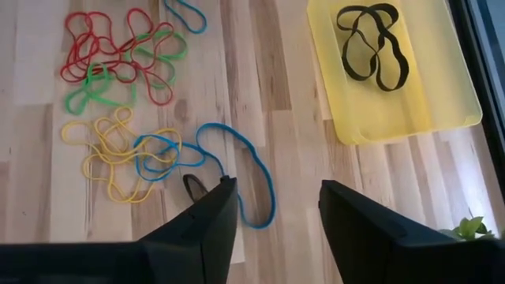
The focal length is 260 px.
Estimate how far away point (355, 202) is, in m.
0.080
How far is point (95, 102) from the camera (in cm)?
32.1
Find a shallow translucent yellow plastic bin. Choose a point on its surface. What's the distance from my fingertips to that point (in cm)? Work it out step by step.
Where the fingertips would meet: pixel (282, 187), depth ≈ 10.9 cm
Shallow translucent yellow plastic bin: pixel (434, 105), depth ≈ 38.7 cm
Forward = object depth - fingertip depth = 38.7 - 10.9 = 27.8 cm
Right of the fingertips ≈ 25.9 cm
Down from the fingertips ≈ -7.7 cm
Distance = √(forward² + right² + down²) = √(27.8² + 25.9² + (-7.7)²) = 38.8 cm
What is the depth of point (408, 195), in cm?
37.1
